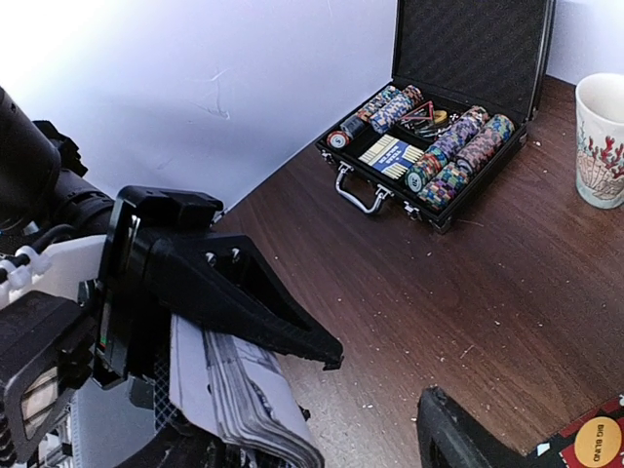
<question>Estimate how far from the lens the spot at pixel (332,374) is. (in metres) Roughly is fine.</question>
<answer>The camera is 0.36 metres from the spot at pixel (332,374).</answer>
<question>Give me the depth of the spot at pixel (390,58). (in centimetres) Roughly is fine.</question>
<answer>I'd estimate 69 centimetres.</answer>
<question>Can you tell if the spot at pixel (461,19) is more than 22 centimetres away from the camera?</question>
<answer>Yep.</answer>
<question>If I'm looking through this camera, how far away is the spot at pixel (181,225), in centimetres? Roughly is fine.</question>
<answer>Roughly 13 centimetres from the viewpoint.</answer>
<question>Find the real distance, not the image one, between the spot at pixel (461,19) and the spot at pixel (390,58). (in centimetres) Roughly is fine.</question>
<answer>Estimated: 29 centimetres.</answer>
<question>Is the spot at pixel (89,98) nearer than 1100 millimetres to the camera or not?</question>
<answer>Yep.</answer>
